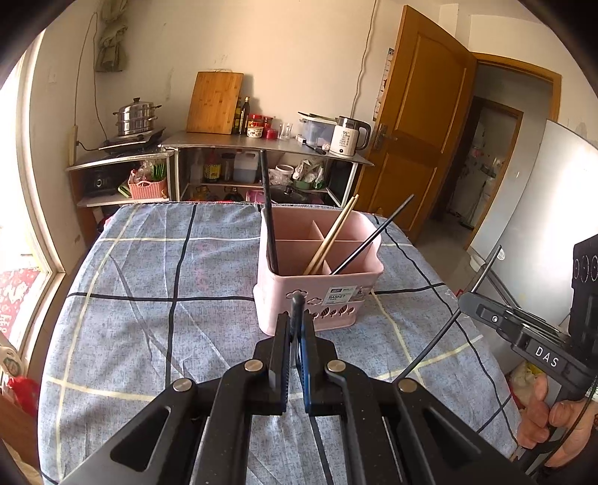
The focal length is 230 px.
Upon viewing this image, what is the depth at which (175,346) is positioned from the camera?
247 millimetres

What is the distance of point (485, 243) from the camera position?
2.060 meters

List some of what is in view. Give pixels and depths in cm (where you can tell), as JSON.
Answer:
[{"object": "wooden door", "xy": [418, 123], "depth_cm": 118.7}, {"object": "metal shelf", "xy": [261, 144], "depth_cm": 114.9}, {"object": "blue cloth", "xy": [149, 299], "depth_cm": 28.9}, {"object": "black chopstick", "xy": [297, 299]}, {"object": "pink divided utensil basket", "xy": [321, 295], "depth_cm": 26.9}]

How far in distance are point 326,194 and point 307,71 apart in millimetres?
934

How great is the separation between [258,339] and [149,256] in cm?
25.4

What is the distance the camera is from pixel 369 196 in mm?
1515

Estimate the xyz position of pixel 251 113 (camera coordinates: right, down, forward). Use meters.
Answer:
(-0.299, -0.993, 1.287)

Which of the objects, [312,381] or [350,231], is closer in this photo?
[312,381]

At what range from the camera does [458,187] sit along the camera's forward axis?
268.0cm

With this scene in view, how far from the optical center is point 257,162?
4.595ft

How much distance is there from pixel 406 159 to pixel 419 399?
5.497 feet

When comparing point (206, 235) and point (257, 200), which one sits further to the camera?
point (257, 200)

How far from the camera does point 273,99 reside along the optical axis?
1254 mm

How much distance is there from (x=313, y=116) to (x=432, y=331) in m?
1.349

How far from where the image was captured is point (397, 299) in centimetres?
39.5

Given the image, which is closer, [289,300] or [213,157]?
[289,300]

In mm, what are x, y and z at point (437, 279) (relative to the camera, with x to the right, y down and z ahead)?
(325, 43, 458)

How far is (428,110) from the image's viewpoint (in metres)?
1.123
